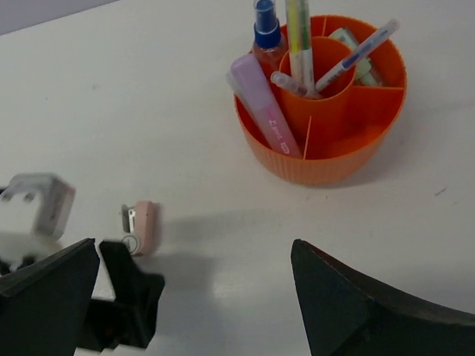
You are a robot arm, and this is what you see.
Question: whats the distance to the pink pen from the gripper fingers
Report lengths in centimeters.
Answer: 19.0

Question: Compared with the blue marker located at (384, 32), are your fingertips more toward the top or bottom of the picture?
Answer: bottom

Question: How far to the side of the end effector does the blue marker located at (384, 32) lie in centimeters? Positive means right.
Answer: 12.6

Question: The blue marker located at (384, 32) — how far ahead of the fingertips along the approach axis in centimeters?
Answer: 15.8

